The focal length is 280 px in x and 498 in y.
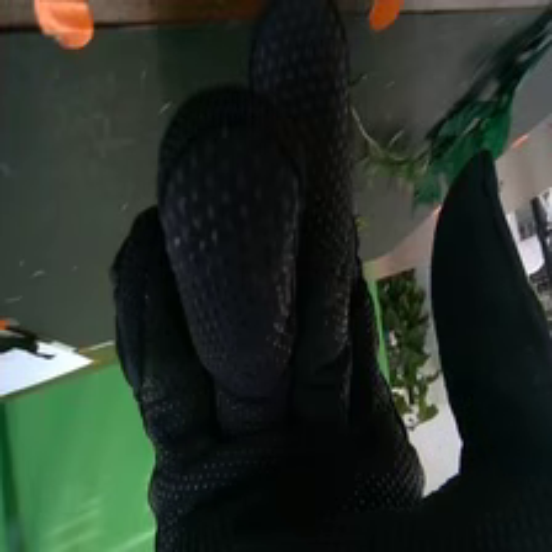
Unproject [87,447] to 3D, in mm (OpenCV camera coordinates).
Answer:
(-792, 403, 1142)

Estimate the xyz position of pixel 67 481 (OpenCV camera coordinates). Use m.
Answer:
(-0.849, 0.469, 1.109)

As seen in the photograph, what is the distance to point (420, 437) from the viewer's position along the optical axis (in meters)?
2.94

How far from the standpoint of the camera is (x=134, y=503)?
1.16 meters

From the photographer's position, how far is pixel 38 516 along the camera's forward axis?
1071 mm

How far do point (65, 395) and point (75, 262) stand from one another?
1.26m

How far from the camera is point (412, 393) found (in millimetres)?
2895

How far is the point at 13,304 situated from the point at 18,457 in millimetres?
1271

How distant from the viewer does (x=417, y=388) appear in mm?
2923

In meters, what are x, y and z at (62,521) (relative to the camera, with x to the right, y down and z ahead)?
(-0.851, 0.548, 1.088)

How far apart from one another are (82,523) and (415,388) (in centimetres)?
286.0

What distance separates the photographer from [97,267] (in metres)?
0.20

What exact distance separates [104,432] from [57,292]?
3.856ft

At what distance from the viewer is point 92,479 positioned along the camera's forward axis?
1.13 meters

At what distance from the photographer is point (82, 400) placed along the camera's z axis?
1.16m

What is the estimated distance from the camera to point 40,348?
11.01 inches

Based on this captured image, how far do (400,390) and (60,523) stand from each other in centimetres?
286.9
